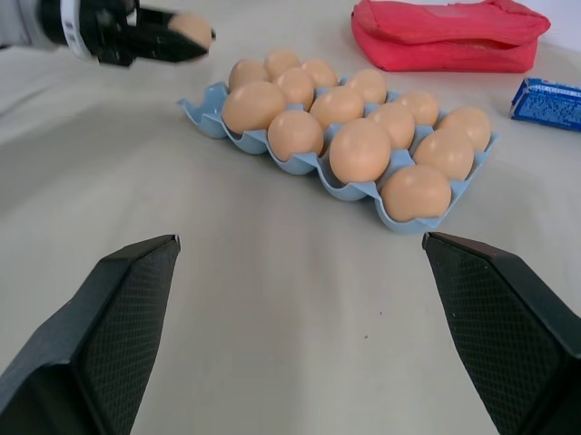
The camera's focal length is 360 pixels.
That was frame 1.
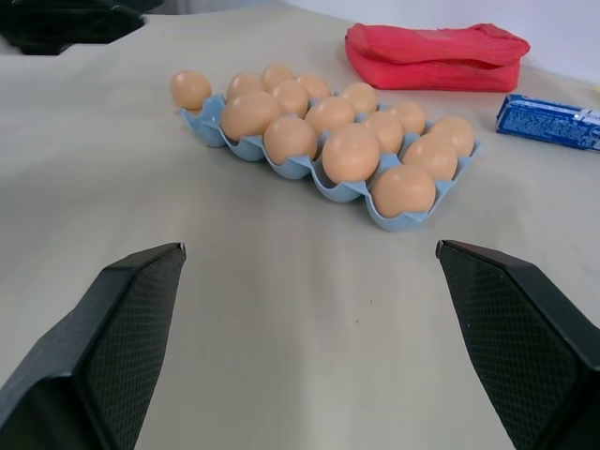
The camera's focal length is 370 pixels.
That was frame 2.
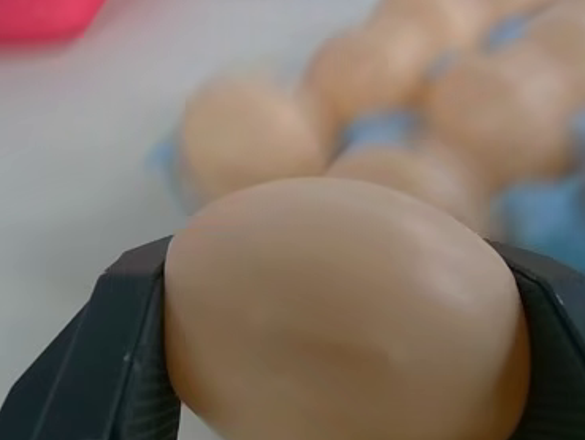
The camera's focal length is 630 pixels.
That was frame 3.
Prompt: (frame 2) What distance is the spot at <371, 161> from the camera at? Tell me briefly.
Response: It's 26.5 cm away.

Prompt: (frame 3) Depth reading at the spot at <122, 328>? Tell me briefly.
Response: Depth: 6.9 cm.

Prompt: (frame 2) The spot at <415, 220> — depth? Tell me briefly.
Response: It's roughly 24.3 cm from the lens.

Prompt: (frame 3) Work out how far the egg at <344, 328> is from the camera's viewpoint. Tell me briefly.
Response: Looks like 7.0 cm.

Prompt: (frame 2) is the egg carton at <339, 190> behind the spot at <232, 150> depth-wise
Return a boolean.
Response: False

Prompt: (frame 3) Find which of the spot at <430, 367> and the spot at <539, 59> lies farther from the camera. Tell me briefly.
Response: That would be the spot at <539, 59>.

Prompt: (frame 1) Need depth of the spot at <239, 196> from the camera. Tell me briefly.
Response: Depth: 27.4 cm.

